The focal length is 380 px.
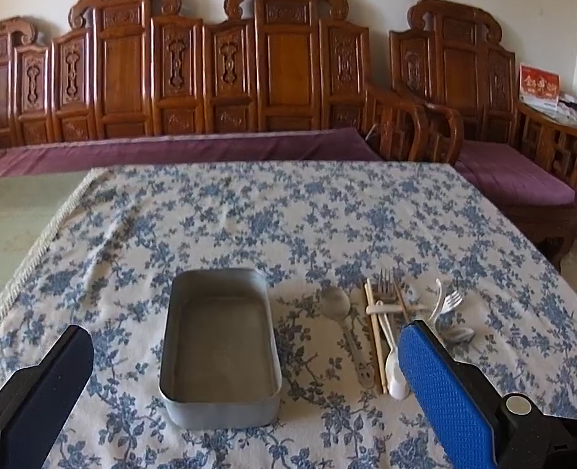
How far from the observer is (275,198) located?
2.565 ft

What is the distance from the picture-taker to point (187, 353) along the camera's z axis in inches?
17.04

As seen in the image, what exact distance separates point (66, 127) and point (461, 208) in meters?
1.563

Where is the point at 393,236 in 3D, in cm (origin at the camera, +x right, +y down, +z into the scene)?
(19.4, 0.5, 67.9)

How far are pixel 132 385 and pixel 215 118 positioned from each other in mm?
1295

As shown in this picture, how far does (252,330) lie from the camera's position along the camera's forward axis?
1.547 feet

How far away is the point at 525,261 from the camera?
2.033 feet

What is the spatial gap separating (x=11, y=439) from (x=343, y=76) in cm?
161.7

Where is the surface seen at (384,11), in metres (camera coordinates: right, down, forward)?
(0.449, -0.970, 1.423)

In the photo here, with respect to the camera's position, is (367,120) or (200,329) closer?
(200,329)

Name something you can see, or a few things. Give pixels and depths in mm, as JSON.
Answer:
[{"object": "dull grey metal tin", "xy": [219, 345], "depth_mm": 448}]

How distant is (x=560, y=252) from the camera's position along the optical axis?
1271 mm

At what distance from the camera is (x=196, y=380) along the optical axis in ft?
1.317

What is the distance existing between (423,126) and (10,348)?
1.093 metres

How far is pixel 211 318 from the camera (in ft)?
1.588

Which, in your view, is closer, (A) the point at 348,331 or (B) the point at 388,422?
(B) the point at 388,422

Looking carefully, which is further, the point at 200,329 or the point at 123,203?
the point at 123,203

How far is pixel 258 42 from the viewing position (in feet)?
4.593
